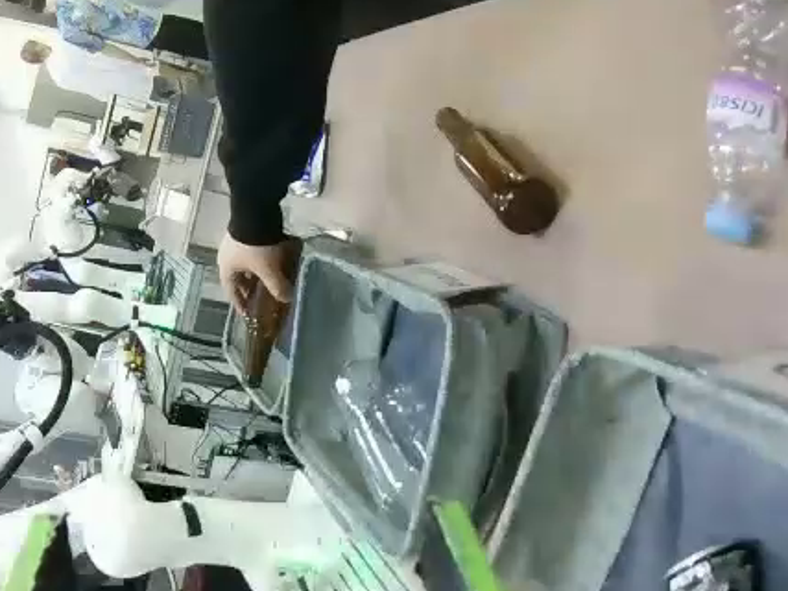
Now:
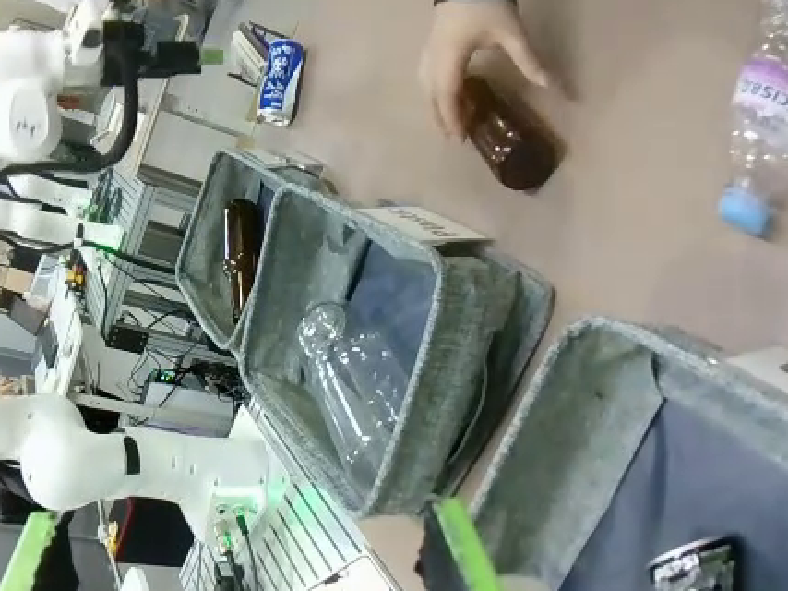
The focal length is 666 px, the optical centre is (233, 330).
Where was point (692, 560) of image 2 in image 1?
[705, 567]
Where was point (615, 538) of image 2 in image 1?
[639, 557]
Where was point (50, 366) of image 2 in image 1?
[115, 447]
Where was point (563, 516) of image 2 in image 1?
[588, 541]
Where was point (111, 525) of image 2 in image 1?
out of view
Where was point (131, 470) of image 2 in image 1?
[191, 534]
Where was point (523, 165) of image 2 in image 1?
[526, 210]
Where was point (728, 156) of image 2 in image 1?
[709, 172]
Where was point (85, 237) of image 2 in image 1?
[141, 318]
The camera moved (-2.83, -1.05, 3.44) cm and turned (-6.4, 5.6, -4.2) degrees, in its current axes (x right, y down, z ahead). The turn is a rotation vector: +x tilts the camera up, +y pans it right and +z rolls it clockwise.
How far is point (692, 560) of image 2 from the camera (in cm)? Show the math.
Same point in image 1: (705, 567)
Lens distortion: too large to triangulate
Depth by eye ≈ 26.9 cm
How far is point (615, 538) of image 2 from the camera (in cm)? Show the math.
Same point in image 1: (639, 557)
Lens distortion: too large to triangulate
Depth by eye ≈ 36.5 cm
